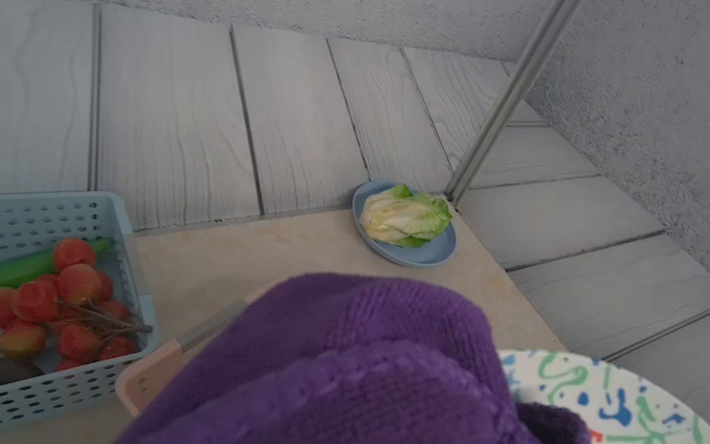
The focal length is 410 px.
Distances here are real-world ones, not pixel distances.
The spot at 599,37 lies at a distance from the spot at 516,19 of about 12.7 cm.
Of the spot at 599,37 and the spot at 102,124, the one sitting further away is the spot at 599,37.
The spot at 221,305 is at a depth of 49.4 cm.
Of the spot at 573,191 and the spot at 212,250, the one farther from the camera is the spot at 573,191.
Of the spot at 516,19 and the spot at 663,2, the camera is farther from the spot at 516,19.
